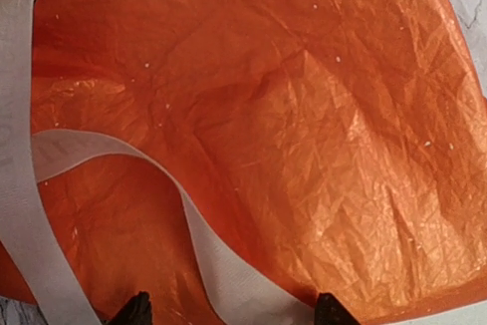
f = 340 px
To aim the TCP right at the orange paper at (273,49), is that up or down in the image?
up
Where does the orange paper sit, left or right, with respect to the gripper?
right
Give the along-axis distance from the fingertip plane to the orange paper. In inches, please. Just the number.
1.8
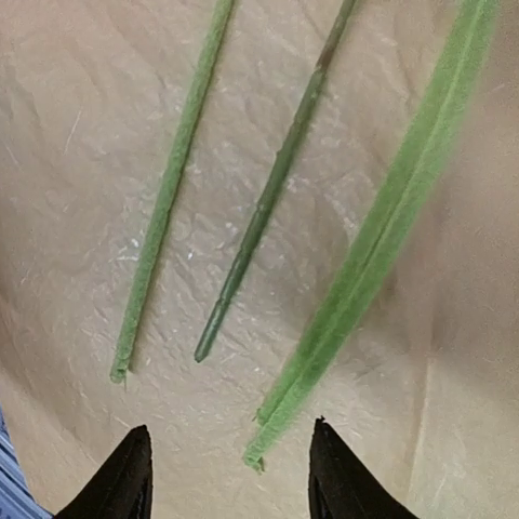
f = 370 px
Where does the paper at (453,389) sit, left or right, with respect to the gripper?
right
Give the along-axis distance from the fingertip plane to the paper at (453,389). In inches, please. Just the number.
1.3
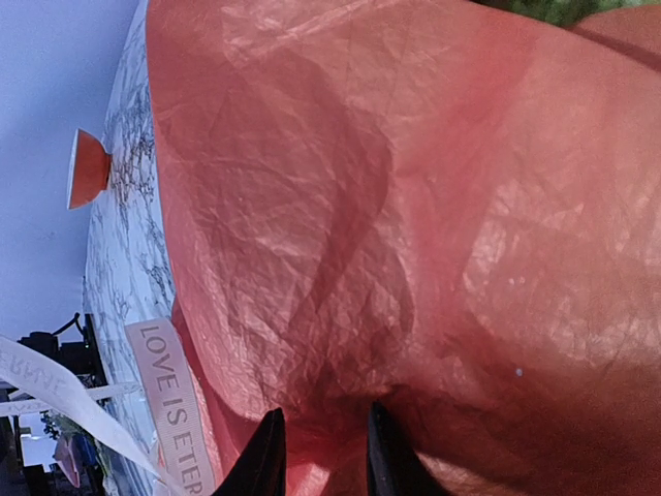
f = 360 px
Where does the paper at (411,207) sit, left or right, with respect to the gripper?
right
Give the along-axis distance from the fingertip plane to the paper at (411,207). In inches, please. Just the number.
0.7
